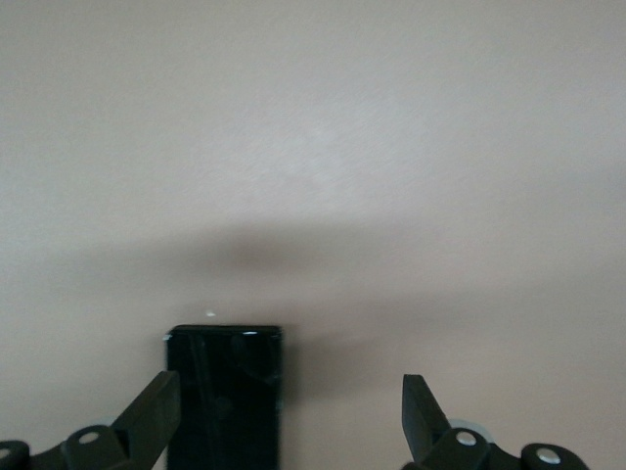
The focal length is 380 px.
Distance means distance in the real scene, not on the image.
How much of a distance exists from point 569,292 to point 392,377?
0.134 m

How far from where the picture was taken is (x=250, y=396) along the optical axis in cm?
23.4

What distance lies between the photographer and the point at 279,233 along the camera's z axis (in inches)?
9.33

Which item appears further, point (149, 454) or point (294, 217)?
point (294, 217)

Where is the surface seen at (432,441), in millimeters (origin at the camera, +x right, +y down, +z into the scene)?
(35, 60, 112)

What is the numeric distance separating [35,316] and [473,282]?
0.910ft

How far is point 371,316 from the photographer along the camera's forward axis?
24.6cm

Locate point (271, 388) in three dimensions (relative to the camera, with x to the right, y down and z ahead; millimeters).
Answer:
(-28, 92, 235)

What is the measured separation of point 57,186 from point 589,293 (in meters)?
0.349

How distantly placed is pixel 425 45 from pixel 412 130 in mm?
52

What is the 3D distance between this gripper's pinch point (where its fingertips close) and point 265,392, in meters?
0.080

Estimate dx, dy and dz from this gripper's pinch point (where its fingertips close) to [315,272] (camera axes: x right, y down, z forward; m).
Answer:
(0.010, -0.041, 0.077)

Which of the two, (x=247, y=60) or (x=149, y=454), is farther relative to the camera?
(x=247, y=60)

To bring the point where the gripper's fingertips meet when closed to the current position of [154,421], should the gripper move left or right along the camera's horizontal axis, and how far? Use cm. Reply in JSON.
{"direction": "left", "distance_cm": 4.5}

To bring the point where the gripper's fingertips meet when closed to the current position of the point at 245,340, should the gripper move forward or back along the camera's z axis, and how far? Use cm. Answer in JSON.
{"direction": "forward", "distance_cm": 6.6}

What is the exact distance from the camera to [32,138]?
220 millimetres

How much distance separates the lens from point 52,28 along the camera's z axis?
0.706ft

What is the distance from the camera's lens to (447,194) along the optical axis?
24.3 cm

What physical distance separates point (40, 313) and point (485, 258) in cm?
28.3

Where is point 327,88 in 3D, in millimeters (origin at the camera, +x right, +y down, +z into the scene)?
(7, -92, 231)

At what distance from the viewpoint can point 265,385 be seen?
9.21 inches

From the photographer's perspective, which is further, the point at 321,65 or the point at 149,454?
the point at 321,65

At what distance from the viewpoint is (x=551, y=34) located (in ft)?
0.780

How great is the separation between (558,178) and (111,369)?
12.34 inches

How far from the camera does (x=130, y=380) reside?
239 mm
